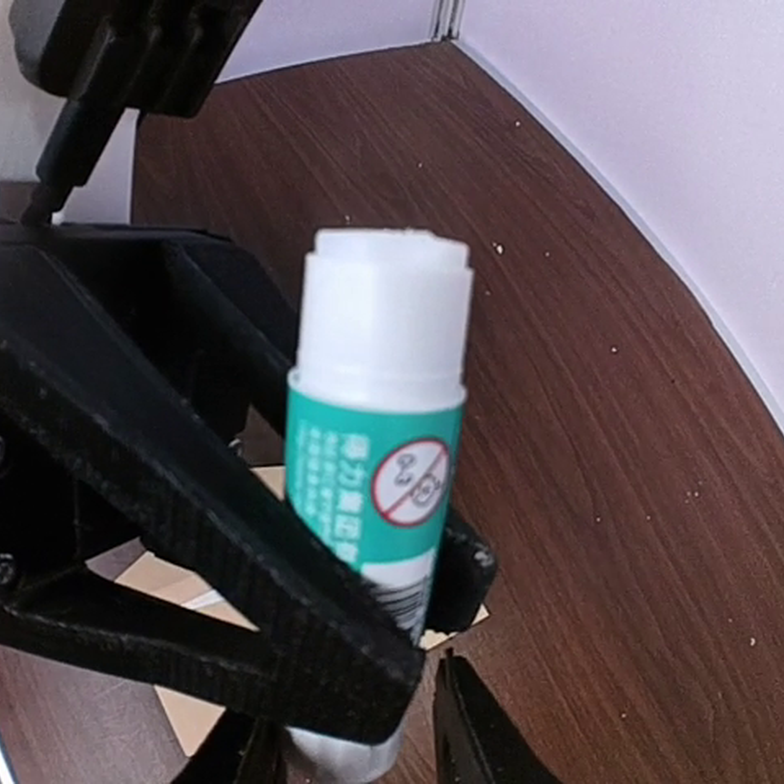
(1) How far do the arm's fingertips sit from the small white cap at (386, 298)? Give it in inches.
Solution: 3.0
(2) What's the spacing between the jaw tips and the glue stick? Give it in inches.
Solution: 2.6
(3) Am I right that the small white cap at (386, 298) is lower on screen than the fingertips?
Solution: no
